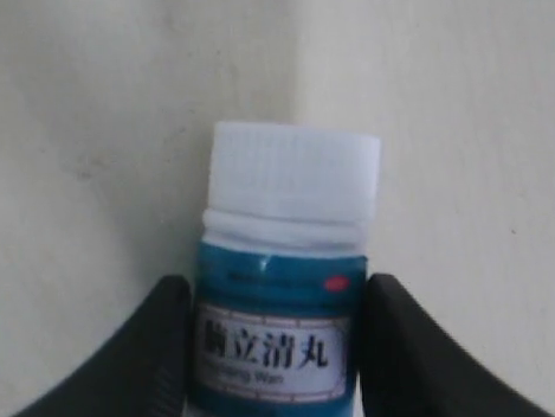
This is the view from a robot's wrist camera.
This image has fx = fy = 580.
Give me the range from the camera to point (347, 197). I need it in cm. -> Approximately 10.6 cm.
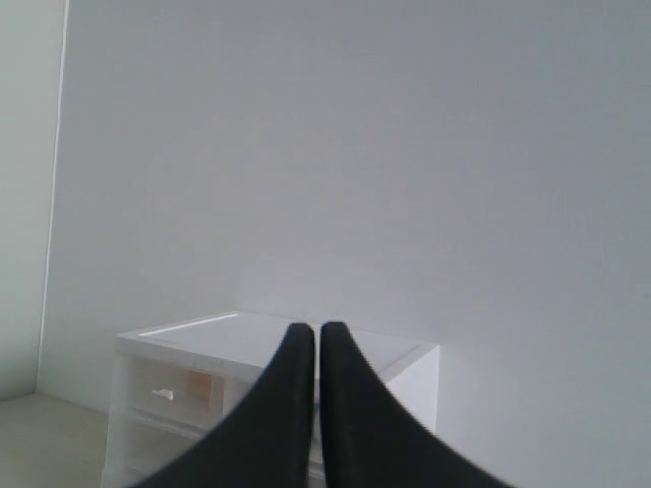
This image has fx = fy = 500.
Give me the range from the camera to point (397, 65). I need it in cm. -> Approximately 70.3 cm.
